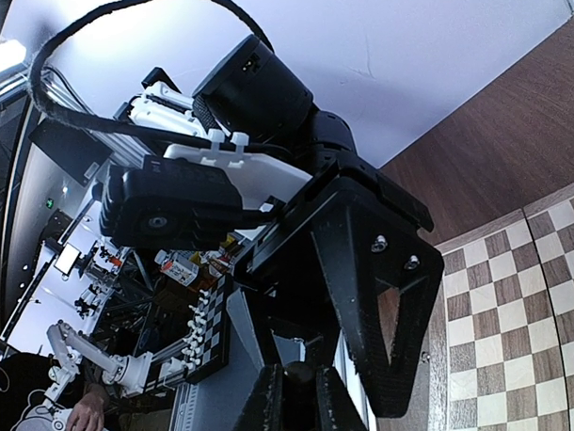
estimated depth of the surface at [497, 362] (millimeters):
241
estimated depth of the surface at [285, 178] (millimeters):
146
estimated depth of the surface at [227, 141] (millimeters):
129
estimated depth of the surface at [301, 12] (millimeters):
507
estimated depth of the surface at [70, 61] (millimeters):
564
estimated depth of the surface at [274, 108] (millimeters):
182
